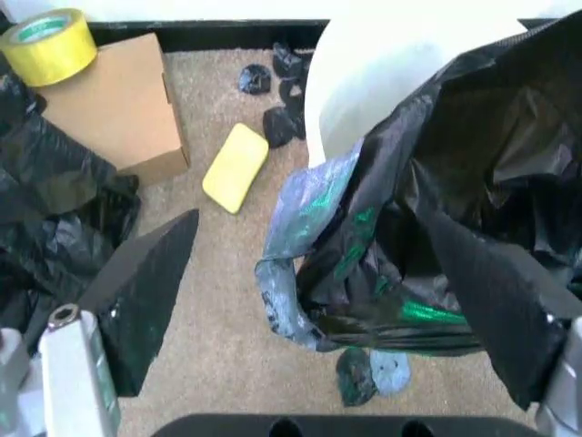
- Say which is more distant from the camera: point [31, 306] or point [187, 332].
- Point [187, 332], I'd say.
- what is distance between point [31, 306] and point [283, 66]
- My estimate is 493 millimeters.
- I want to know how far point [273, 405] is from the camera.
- That's 428 millimeters.
